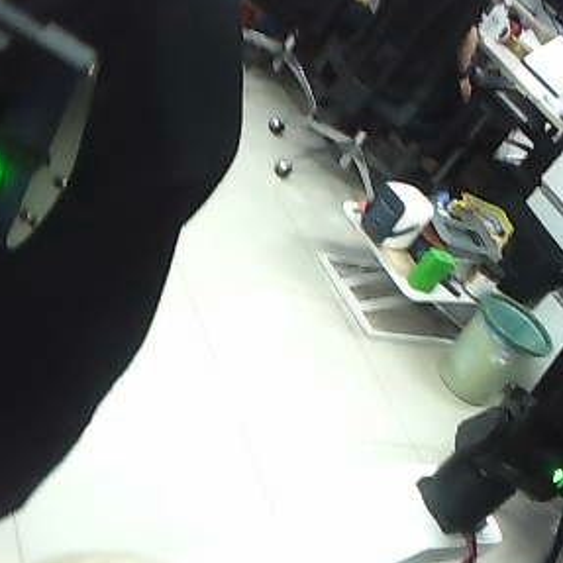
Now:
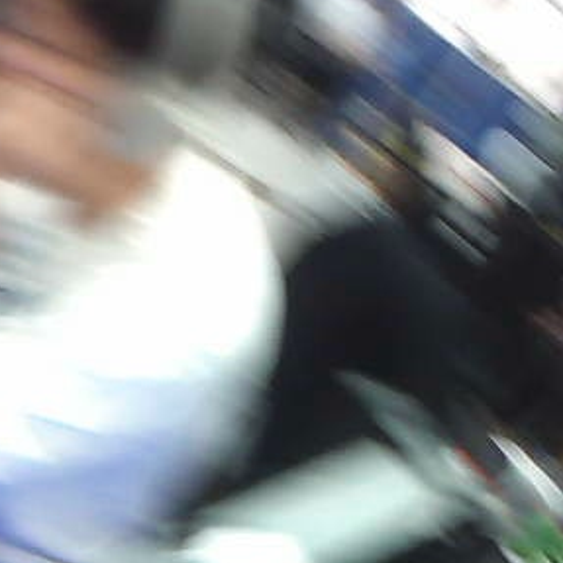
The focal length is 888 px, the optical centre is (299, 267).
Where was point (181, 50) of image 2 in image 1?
out of view
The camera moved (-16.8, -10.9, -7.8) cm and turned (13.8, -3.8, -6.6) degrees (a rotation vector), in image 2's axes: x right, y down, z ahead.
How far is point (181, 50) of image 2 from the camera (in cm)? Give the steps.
Same point in image 1: out of view, so can't triangulate
Depth by eye ≈ 69.6 cm
